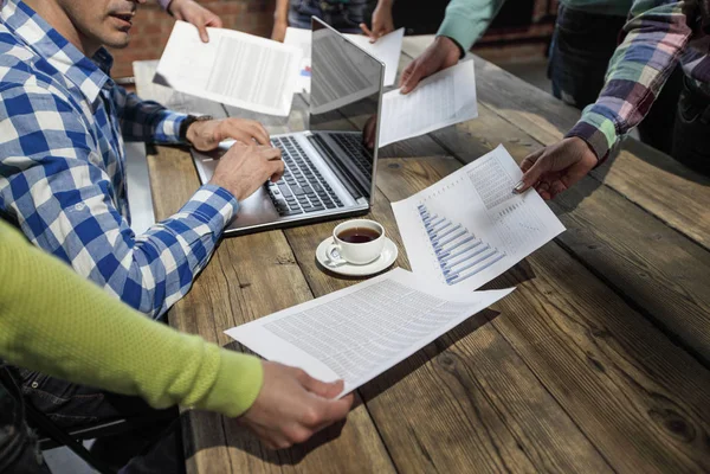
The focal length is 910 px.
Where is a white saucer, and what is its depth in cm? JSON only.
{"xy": [359, 269], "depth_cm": 125.0}
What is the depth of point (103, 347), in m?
0.94
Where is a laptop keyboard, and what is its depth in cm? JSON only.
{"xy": [299, 183], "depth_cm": 146.6}
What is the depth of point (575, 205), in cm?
143.9
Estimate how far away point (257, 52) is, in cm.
177.0
